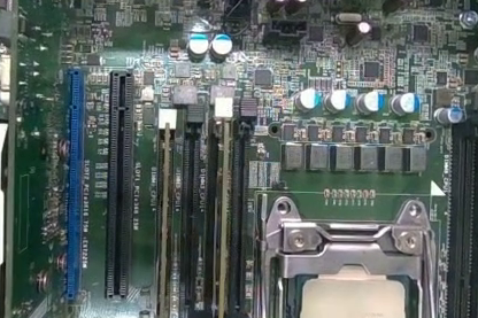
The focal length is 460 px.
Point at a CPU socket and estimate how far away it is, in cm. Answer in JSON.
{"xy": [351, 304], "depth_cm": 18.5}
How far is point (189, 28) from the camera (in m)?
0.188
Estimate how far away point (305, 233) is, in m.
0.185
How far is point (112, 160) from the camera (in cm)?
18.1
